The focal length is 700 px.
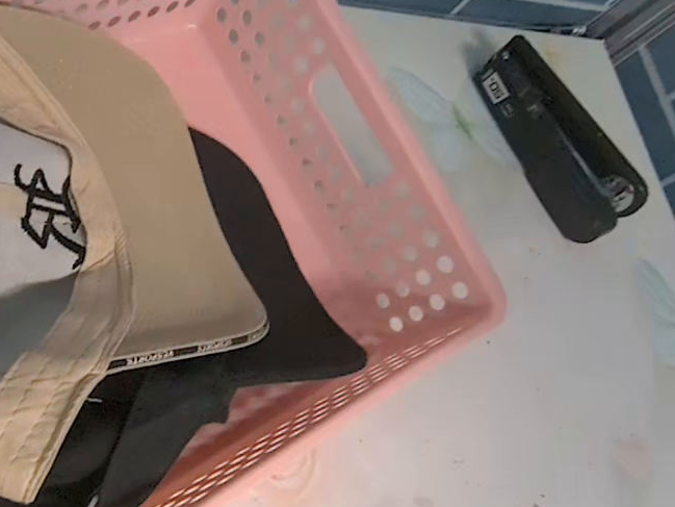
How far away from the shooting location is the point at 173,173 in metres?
0.368

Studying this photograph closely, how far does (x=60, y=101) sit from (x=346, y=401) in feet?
0.649

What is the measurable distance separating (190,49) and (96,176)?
0.175 m

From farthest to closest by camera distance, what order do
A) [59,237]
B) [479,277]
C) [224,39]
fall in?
1. [224,39]
2. [479,277]
3. [59,237]

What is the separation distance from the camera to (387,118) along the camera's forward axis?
419mm

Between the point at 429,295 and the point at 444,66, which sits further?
the point at 444,66

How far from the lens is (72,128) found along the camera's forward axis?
1.049 ft

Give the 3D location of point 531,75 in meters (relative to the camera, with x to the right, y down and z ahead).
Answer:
(0.129, -0.118, 0.609)

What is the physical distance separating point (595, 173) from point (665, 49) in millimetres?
226

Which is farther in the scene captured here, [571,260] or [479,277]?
[571,260]

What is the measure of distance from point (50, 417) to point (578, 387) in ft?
1.407

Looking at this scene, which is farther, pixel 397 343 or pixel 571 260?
pixel 571 260

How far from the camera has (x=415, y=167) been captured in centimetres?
42.0

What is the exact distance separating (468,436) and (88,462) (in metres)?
0.285

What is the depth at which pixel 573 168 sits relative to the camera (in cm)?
59.3

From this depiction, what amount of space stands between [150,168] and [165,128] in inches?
1.14

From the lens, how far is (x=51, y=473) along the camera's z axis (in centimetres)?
25.6

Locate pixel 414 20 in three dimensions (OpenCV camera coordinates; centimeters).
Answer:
(4.9, -16.9, 62.6)

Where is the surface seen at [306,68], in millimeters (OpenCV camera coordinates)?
(-23, -101, 443)

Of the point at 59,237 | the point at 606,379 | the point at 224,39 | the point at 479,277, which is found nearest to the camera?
the point at 59,237

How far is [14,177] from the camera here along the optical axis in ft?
0.925

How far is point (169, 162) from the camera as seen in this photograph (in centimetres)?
36.9

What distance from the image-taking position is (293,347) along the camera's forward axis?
0.358 meters
